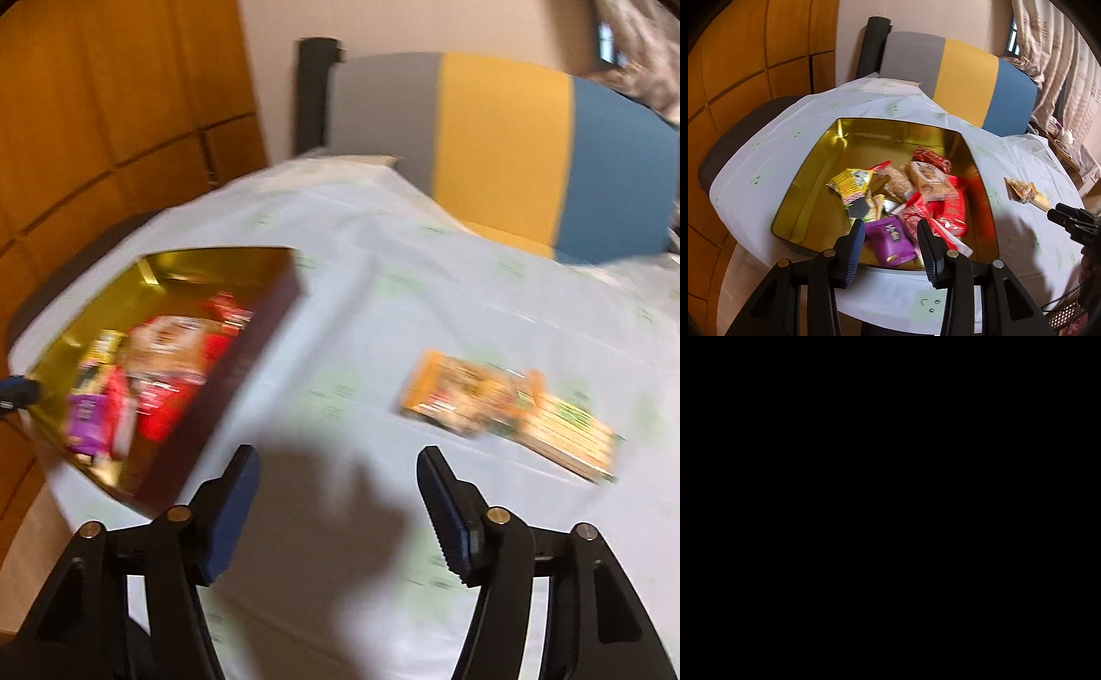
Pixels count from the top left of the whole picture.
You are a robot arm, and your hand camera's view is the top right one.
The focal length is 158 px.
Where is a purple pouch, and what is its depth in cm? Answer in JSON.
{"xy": [892, 240], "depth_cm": 17.2}
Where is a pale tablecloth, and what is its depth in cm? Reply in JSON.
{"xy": [765, 155], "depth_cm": 28.9}
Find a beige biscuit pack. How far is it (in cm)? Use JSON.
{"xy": [932, 183], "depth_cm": 22.2}
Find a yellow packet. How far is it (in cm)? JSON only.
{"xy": [852, 183], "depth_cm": 21.8}
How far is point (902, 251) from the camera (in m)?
0.17
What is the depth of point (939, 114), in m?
0.47
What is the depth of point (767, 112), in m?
0.44
